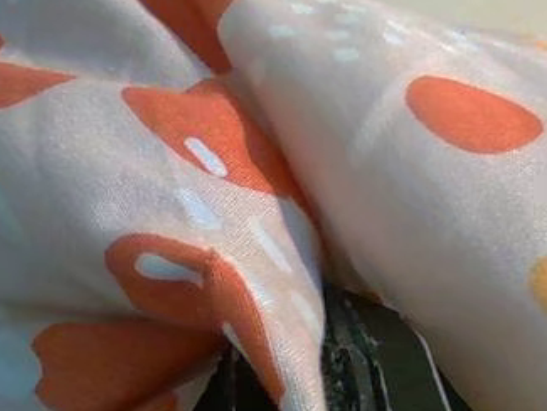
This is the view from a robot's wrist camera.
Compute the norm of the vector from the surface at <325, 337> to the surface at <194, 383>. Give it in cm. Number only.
2.1
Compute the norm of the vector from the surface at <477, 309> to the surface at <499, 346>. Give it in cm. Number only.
0.5
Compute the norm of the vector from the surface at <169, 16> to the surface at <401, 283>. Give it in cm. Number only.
6.1
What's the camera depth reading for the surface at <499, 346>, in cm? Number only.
7.4
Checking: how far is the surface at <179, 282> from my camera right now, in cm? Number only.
7.5
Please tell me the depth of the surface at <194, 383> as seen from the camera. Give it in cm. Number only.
8.8
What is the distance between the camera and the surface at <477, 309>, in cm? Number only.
7.6
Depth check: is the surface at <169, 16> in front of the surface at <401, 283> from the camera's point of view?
nope
